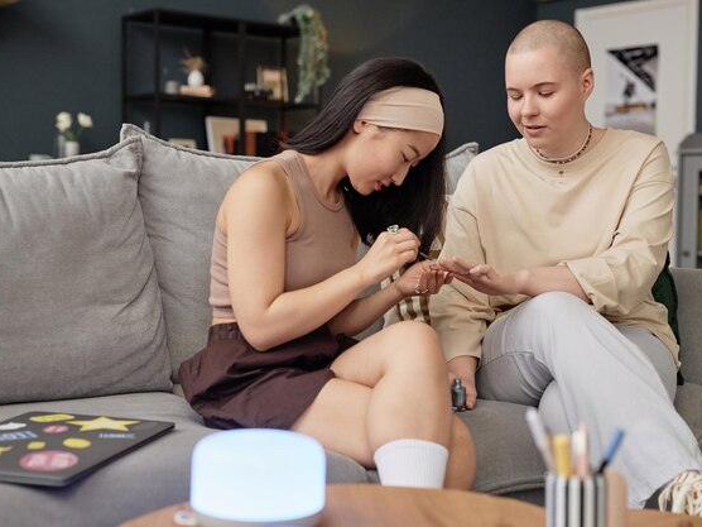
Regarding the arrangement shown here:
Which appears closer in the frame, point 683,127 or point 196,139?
point 196,139

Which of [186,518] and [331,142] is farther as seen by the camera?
[331,142]

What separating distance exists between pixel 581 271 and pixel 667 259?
0.38 m

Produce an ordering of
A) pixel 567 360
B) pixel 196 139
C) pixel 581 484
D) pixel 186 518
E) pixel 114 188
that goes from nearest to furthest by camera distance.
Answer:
pixel 581 484
pixel 186 518
pixel 567 360
pixel 114 188
pixel 196 139

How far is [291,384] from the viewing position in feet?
5.54

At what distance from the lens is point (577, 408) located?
67.1 inches

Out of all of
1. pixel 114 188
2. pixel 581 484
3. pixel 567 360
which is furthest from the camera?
pixel 114 188

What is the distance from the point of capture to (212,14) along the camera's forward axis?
17.8ft

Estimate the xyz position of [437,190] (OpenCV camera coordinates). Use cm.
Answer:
(18, -16, 204)

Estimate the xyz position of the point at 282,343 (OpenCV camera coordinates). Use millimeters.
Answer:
(-127, 146, 1756)

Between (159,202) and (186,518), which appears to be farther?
(159,202)

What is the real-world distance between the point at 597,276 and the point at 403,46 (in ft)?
15.5

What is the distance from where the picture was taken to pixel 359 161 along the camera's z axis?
1847mm

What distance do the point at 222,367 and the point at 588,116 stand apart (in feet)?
18.9

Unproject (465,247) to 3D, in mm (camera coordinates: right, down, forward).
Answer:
(268, -38, 2228)

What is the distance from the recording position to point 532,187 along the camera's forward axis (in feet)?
7.26

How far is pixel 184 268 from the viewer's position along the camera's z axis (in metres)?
2.16

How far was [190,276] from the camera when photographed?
216 cm

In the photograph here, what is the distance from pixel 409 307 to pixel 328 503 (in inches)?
46.4

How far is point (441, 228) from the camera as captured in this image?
6.85 ft

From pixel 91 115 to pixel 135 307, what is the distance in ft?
10.5

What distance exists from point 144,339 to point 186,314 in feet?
0.48

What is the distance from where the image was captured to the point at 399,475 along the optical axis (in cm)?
139
